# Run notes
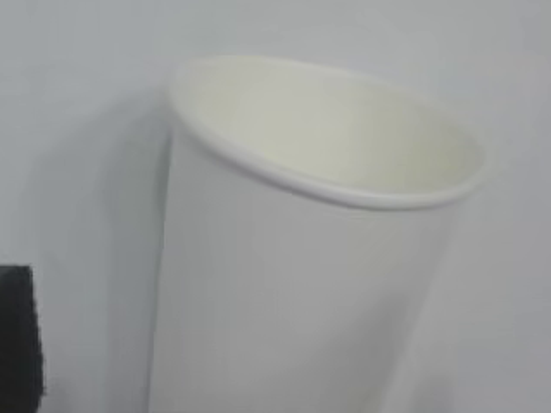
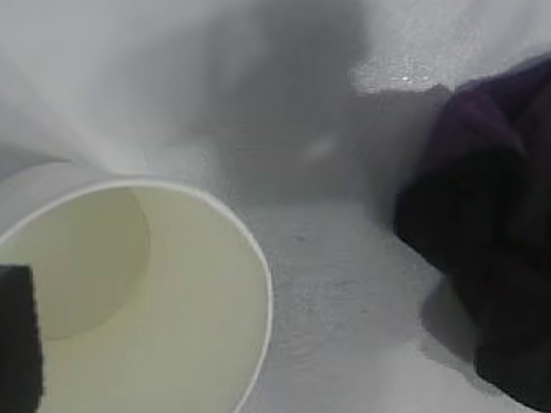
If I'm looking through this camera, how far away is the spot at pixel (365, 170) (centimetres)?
30.0 cm

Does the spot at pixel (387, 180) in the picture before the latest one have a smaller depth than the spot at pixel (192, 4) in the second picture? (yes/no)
yes

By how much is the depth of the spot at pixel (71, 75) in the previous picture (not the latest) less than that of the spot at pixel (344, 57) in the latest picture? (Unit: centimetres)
6.8 cm

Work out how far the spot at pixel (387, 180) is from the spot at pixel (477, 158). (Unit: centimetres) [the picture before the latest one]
2.3 cm

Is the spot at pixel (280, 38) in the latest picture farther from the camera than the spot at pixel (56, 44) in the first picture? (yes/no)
yes

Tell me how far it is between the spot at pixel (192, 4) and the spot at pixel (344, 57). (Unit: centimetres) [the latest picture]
5.4 cm

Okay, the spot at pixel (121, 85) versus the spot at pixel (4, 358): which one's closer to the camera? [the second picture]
the spot at pixel (4, 358)

